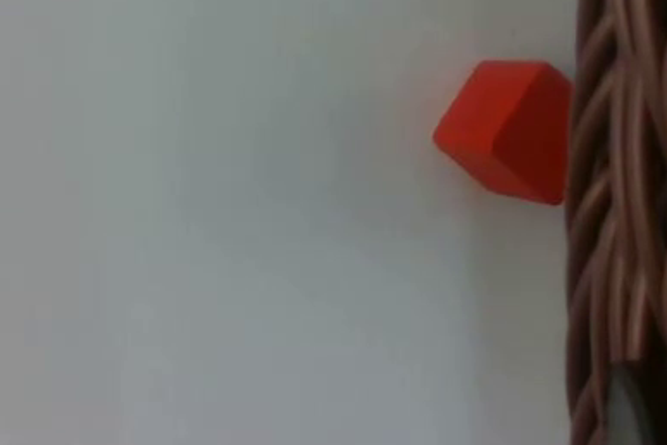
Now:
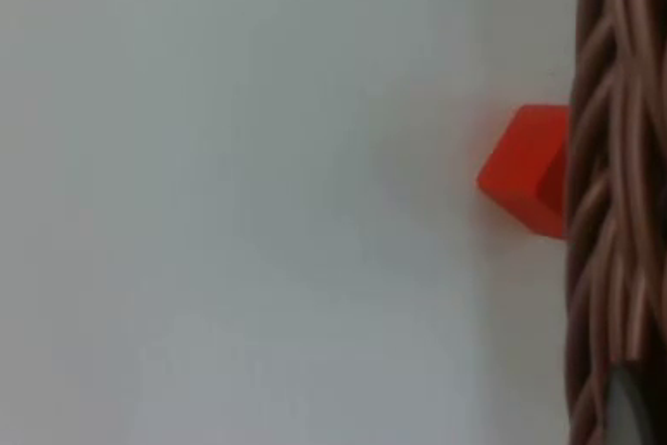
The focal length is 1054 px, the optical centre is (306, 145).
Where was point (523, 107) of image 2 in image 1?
[481, 63]
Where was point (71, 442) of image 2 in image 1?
[15, 392]
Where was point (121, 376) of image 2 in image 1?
[68, 327]
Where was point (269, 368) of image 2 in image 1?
[220, 321]
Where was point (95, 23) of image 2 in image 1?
out of view
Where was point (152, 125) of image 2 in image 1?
[104, 71]
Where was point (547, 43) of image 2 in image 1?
[508, 1]
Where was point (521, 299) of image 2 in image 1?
[475, 257]
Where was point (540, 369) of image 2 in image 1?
[491, 328]
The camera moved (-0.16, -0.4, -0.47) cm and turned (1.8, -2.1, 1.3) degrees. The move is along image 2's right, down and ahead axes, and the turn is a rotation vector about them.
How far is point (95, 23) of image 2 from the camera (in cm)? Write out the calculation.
In image 1: out of view, so can't triangulate
Depth ≈ 27.5 cm
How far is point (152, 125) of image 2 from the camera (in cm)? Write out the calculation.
In image 1: (104, 71)
Lens distortion: small
Without the rotation = (104, 71) rotated by (-1.8, 2.1, -1.3) degrees = (143, 109)
Parallax in y = 109 − 125 = -16 px
Pixels from centre = 109 − 145 = -36 px
Depth = (focal length × move down − pixels from centre × move ahead) ÷ parallax = (1054 × (-0.4) − (-36) × (-0.47)) ÷ (-16) = (-421.6 − 16.92) ÷ (-16) = -438.52 ÷ (-16) = 27.4 cm
